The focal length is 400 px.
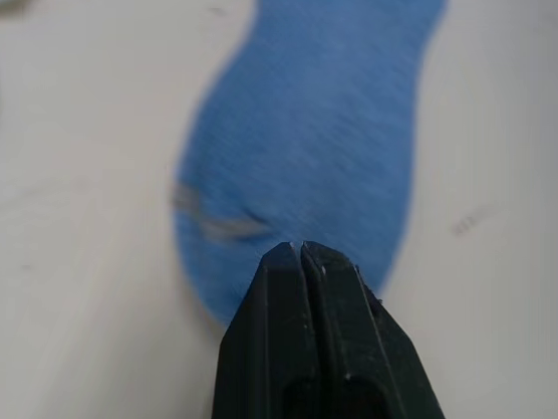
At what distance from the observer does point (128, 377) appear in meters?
0.10

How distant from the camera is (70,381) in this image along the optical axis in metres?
0.10

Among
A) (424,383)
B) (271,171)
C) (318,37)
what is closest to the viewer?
(424,383)

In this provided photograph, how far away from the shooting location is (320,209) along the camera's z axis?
12.1 centimetres

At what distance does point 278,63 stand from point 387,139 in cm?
5.4

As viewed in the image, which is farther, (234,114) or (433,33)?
(433,33)

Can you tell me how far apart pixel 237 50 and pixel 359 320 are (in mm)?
141

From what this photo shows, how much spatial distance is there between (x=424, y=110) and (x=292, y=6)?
8.2cm

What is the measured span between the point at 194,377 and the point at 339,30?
0.489 ft

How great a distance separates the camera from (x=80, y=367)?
0.10 metres

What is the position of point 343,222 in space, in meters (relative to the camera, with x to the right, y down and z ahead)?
(0.019, 0.004, 0.119)

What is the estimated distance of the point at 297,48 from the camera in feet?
0.54

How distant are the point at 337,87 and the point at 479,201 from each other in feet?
0.21

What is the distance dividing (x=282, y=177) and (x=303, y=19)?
3.65 inches

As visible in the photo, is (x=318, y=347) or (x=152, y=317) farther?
(x=152, y=317)

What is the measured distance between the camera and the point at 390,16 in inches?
7.27

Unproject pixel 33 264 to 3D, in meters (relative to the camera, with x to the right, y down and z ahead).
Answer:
(-0.073, 0.016, 0.115)

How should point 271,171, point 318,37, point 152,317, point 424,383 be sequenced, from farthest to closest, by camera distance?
point 318,37 → point 271,171 → point 152,317 → point 424,383

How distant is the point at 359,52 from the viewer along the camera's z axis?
16.4 cm

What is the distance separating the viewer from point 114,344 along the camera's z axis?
10.1cm

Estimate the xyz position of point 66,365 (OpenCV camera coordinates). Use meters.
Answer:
(-0.054, 0.040, 0.098)

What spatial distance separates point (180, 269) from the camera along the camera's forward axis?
0.11 meters
